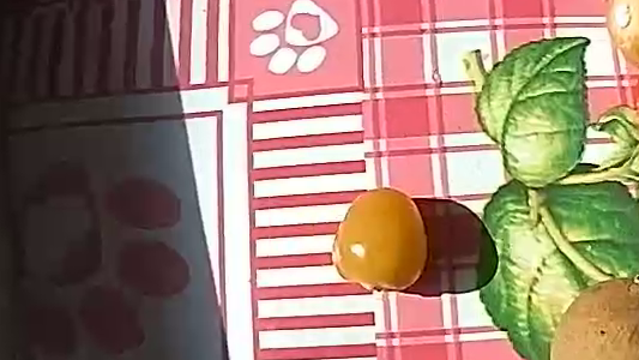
Which direction, right or left, in the image should the brown round fruit at 613,355 be carried to place it onto the small yellow tomato at 379,237?
a) left b) right
a
If the small yellow tomato at 379,237 were turned to face toward the brown round fruit at 613,355, which way would it face in the image, left or right?
a) right b) left
a
